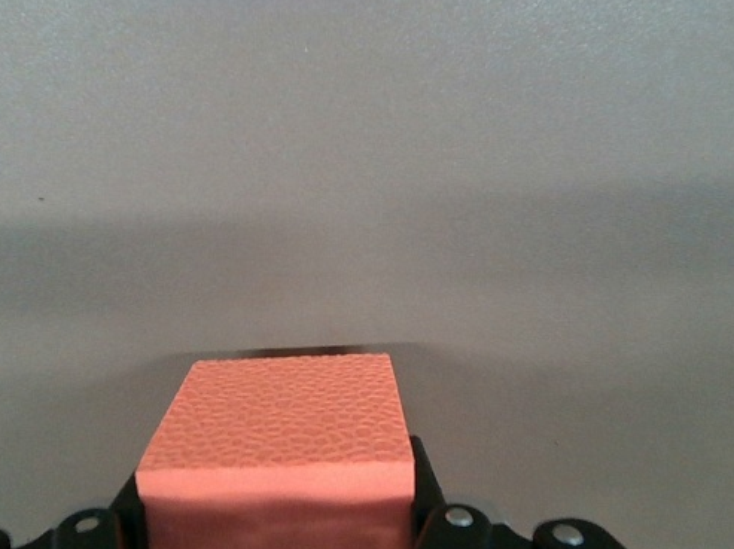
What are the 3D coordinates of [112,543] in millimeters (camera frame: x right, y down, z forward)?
(-47, 50, 105)

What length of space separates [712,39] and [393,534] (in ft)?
0.55

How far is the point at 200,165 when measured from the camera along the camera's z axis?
175mm

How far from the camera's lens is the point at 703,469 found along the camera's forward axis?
213mm

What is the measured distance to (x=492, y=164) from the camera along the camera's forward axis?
181 mm

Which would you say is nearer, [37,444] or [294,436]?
[294,436]

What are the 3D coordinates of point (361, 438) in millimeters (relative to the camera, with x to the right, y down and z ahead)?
(-2, 37, 134)

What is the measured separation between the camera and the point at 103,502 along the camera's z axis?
205 millimetres

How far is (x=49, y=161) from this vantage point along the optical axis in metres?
0.17

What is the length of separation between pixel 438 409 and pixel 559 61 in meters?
0.12

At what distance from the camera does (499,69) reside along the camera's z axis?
17.3 centimetres

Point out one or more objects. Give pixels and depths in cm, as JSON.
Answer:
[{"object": "orange block", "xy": [276, 478], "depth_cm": 12.3}]

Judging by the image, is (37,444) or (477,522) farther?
(37,444)

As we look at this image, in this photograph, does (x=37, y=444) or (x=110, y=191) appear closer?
(x=110, y=191)

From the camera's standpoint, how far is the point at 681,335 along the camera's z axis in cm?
19.9

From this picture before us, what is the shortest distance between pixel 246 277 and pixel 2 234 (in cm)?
8.0

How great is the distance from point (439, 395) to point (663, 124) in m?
0.11

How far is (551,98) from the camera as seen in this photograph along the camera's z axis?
17.6cm
